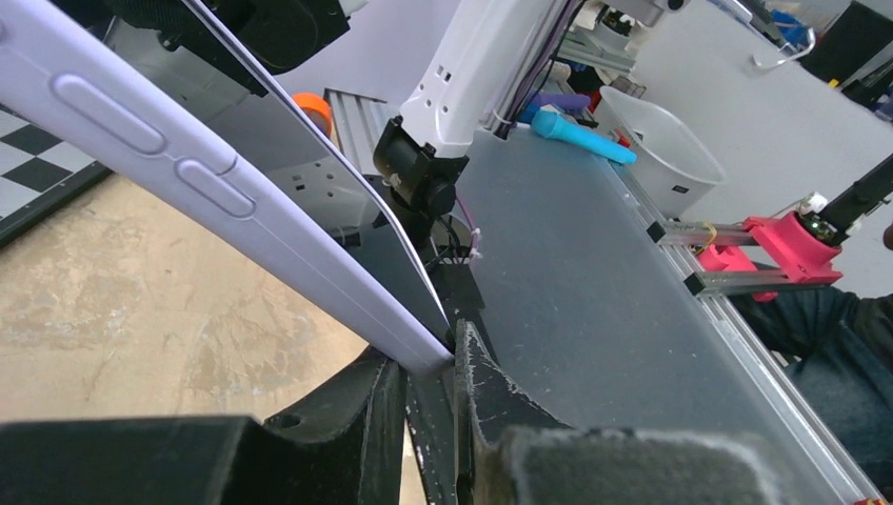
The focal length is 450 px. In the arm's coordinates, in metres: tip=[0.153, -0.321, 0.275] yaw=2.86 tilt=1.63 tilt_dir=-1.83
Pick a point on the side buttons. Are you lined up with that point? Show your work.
Side buttons: at (111, 110)
Spot straight below the gripper: below the picture
Error right in the picture: about -0.068 m
Error up in the picture: about -0.029 m (measured in the arm's xy plane; from this camera angle, the point appears above the landing spot)
Picture right, in the arm's axes = (cos(yaw), sin(yaw)) = (cos(2.86), sin(2.86)) = (-0.961, 0.278)
Picture up, in the arm's axes = (-sin(yaw), cos(yaw)) = (-0.278, -0.961)
Move = error right * picture right + error up * picture up = -0.068 * (-0.961, 0.278) + (-0.029) * (-0.278, -0.961) = (0.073, 0.009) m
Goal = tip + move = (0.153, -0.321) + (0.073, 0.009) = (0.226, -0.312) m
Distance to move = sqrt(0.073^2 + 0.009^2) = 0.074 m
Lined up (within 0.02 m)? 0.074 >= 0.02, so no
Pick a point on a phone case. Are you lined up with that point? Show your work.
Phone case: at (263, 226)
Spot straight below the gripper: below the picture
Error right in the picture: about -0.046 m
Error up in the picture: about -0.029 m (measured in the arm's xy plane; from this camera angle, the point appears above the landing spot)
Picture right, in the arm's axes = (cos(yaw), sin(yaw)) = (cos(2.86), sin(2.86)) = (-0.961, 0.278)
Picture up, in the arm's axes = (-sin(yaw), cos(yaw)) = (-0.278, -0.961)
Move = error right * picture right + error up * picture up = -0.046 * (-0.961, 0.278) + (-0.029) * (-0.278, -0.961) = (0.052, 0.015) m
Goal = tip + move = (0.153, -0.321) + (0.052, 0.015) = (0.205, -0.306) m
Distance to move = sqrt(0.052^2 + 0.015^2) = 0.054 m
Lined up (within 0.02 m)? 0.054 >= 0.02, so no
